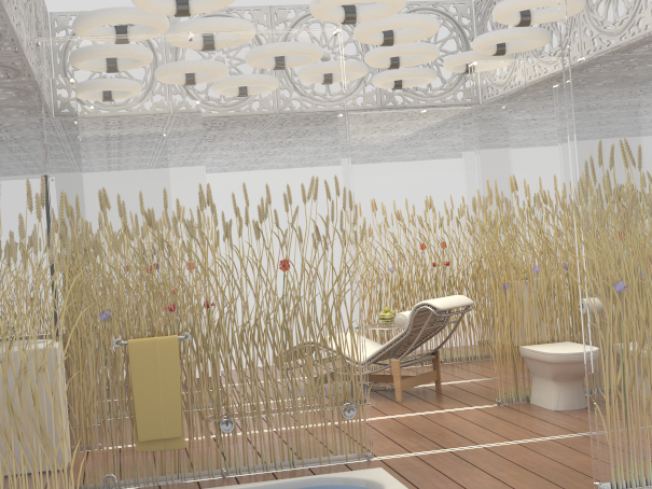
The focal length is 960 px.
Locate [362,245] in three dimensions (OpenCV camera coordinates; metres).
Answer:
(0.37, 0.01, 9.62)

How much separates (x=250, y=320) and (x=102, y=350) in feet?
2.84

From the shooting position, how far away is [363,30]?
25.6ft

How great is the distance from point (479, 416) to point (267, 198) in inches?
96.1

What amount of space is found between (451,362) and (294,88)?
4.88 metres

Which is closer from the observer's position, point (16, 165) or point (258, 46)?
point (16, 165)

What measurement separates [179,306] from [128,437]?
0.80 m

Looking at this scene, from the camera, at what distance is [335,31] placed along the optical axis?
5.73 m

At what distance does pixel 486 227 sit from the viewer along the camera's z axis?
725cm

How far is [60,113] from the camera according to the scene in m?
5.37

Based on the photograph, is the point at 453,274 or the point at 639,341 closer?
the point at 639,341

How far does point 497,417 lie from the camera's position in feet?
22.4

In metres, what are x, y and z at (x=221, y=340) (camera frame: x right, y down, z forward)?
(-0.61, 0.56, 5.55)

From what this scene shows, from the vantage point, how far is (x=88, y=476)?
5378 mm

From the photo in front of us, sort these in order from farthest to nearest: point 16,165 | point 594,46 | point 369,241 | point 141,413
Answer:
point 369,241 → point 141,413 → point 594,46 → point 16,165

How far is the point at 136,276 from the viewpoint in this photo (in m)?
5.45

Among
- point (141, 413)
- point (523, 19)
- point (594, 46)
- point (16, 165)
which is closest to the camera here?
point (16, 165)

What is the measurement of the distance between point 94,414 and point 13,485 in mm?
1296

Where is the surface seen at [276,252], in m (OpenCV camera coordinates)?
(-0.29, 0.05, 5.63)

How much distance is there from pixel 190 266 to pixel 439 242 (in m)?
4.69

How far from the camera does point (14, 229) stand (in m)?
4.11

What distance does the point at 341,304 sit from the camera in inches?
225

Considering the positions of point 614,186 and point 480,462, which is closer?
point 614,186
